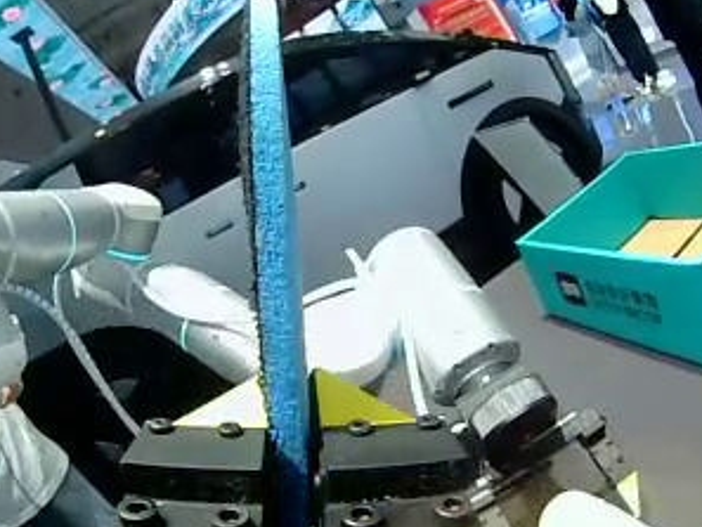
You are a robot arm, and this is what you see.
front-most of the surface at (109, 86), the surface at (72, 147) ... The surface at (72, 147).
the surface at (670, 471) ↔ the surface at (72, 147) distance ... 9.3 feet.
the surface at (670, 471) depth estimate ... 1.2 feet.
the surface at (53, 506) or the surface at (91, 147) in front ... The surface at (53, 506).
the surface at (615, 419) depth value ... 1.6 feet.
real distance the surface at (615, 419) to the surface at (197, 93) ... 8.4 feet.
